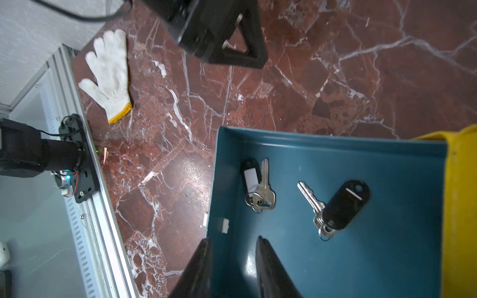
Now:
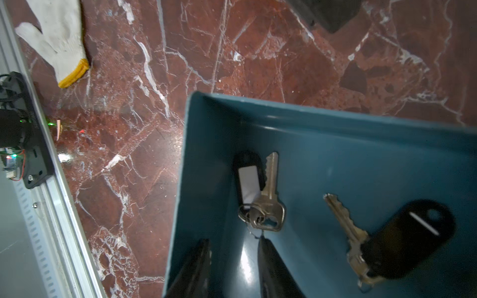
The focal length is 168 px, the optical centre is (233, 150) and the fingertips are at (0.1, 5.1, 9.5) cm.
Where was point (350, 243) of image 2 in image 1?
[315, 211]
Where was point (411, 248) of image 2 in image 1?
[347, 209]
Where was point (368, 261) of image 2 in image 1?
[325, 220]
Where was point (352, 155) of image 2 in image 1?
[312, 157]
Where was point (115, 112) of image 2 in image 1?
[151, 140]
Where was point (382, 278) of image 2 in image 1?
[334, 230]
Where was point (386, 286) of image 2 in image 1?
[337, 236]
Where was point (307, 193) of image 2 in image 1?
[288, 183]
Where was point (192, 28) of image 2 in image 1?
[208, 79]
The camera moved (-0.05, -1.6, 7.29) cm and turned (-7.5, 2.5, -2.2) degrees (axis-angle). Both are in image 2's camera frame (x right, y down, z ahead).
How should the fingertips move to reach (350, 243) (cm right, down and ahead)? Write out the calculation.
In image 1: (315, 211)
Lens distortion: small
Without the rotation = (315, 211) rotated by (7.5, -2.5, 2.2) degrees = (301, 189)
Shift in y = 189 - 243 = -54 px
Pixels from centre = 189 - 150 = 39 px
Depth = (focal length · move down - pixels from centre · move ahead) / shift = (168 · (-1.6) - 39 · 7.29) / (-54) = (-268.8 - 284.31) / (-54) = -553.11 / (-54) = 10.2 cm
Right of the camera ≈ 7.2 cm
Down from the camera ≈ 5.3 cm
From the fingertips = (right, down, depth) - fingertips = (7.2, 5.3, 10.2) - (0.1, 5.1, 9.5) = (7.1, 0.2, 0.7) cm
Between the fingers? no
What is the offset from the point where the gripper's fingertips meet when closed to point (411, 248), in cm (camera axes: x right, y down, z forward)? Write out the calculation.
In image 1: (347, 209)
Lens distortion: small
Without the rotation = (347, 209) rotated by (7.5, -2.5, 2.2) degrees = (331, 188)
Shift in x = 331 - 411 = -80 px
Pixels from centre = 331 - 233 = 98 px
Depth = (focal length · move right - pixels from centre · move ahead) / shift = (168 · (-0.05) - 98 · 7.29) / (-80) = (-8.4 - 714.42) / (-80) = -722.82 / (-80) = 9.0 cm
Right of the camera ≈ 9.7 cm
Down from the camera ≈ 4.9 cm
From the fingertips = (right, down, depth) - fingertips = (9.7, 4.9, 9.0) - (0.1, 5.1, 9.5) = (9.6, -0.2, -0.5) cm
Between the fingers? no
